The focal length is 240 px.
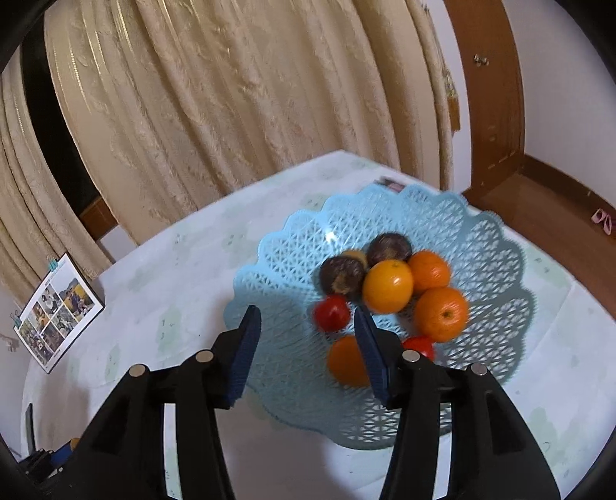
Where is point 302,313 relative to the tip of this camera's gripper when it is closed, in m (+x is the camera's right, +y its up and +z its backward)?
(-0.003, -0.015, -0.067)

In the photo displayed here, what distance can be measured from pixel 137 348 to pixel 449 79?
1.386m

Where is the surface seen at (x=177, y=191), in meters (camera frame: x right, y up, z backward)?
(-0.333, 0.158, -0.539)

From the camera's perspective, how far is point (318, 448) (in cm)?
11.7

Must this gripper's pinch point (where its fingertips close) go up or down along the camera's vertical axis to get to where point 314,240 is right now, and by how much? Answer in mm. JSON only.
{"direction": "up", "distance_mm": 48}

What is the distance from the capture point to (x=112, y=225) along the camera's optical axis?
610mm

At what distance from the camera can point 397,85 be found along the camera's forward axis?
604 mm

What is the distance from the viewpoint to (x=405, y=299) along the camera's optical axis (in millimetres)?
152

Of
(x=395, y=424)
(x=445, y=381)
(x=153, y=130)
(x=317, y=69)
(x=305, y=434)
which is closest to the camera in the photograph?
(x=445, y=381)

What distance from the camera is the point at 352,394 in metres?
0.124

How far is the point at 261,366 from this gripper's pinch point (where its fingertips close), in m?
0.044

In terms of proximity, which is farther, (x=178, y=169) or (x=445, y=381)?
(x=178, y=169)

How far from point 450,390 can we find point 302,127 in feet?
2.515

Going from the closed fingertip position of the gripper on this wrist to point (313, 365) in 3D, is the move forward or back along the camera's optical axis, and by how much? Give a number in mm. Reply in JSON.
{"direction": "forward", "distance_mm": 22}

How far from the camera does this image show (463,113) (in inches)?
34.82

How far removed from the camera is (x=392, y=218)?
22.0 cm

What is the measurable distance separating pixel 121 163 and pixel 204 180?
28.2 centimetres

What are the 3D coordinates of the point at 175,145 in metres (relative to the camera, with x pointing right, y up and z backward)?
(-0.380, 0.311, -0.567)

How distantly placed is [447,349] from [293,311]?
0.411 feet

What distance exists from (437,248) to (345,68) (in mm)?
669

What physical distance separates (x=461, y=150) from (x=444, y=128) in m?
0.489

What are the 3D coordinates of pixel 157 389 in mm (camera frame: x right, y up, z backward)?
(-52, -48, -60)

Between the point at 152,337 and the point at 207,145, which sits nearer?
the point at 152,337

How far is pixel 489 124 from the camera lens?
39.18 inches

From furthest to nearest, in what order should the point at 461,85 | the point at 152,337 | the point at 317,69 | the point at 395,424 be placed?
the point at 461,85
the point at 317,69
the point at 152,337
the point at 395,424

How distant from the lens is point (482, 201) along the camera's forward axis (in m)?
1.296

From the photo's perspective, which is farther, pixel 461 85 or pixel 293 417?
pixel 461 85
